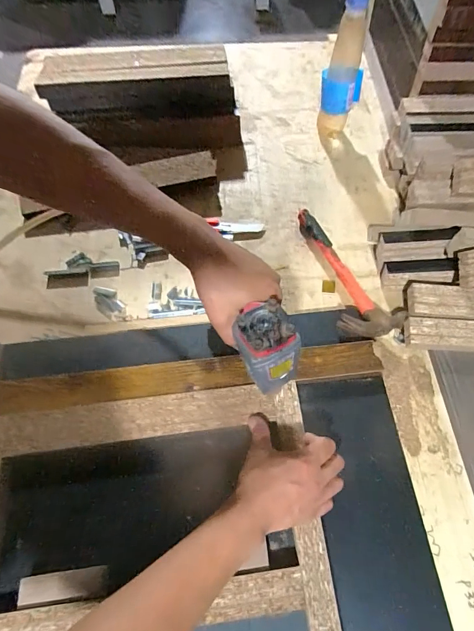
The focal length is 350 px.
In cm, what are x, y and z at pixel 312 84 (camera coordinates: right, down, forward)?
(17.5, -47.8, 86.3)

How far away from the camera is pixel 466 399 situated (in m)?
0.427

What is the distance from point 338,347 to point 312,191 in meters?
0.329

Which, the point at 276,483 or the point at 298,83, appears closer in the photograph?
the point at 276,483

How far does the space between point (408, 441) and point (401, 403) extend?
0.051 m

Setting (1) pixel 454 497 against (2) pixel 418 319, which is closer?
(1) pixel 454 497

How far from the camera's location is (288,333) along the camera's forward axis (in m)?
0.294

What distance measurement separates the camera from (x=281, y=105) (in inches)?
31.59

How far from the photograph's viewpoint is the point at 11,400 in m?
0.442

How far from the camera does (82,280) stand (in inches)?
22.69

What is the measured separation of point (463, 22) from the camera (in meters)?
0.563

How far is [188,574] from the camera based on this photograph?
0.248 meters

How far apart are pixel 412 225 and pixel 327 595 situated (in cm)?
50.3

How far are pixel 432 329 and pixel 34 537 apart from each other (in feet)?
1.755

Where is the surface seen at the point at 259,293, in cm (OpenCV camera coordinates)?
(2.3, -1.4, 32.9)

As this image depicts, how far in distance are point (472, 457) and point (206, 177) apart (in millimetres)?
587

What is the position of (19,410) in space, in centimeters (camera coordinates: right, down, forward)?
(-25.6, 12.2, 43.2)

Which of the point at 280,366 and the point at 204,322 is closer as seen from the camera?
the point at 280,366

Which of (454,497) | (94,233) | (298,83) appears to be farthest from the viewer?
(298,83)

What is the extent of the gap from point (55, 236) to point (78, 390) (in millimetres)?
296

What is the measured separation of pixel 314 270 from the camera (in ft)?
1.855

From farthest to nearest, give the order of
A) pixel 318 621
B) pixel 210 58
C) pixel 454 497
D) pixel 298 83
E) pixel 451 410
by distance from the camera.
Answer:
pixel 298 83 → pixel 210 58 → pixel 451 410 → pixel 454 497 → pixel 318 621

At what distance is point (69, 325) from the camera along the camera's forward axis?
53.4 centimetres
